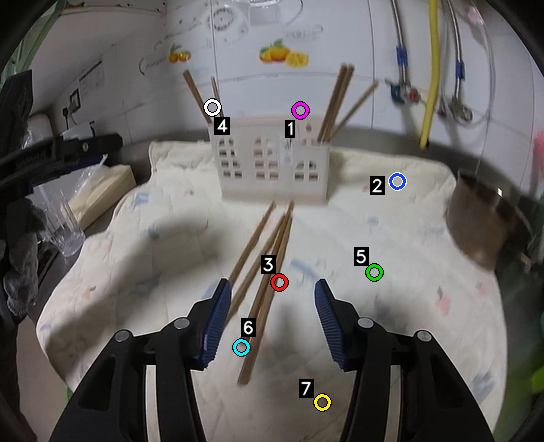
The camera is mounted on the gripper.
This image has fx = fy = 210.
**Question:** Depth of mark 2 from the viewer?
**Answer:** Roughly 37.0 centimetres.

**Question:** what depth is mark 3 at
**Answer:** I'd estimate 22.9 centimetres.

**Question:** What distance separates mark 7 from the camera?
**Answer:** About 12.3 centimetres.

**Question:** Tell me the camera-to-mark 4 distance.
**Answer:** It's about 40.9 centimetres away.

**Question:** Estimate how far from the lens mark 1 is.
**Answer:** It's roughly 38.2 centimetres from the lens.

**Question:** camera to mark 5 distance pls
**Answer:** The camera is 22.5 centimetres from mark 5.

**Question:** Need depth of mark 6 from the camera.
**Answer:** Close to 17.0 centimetres.

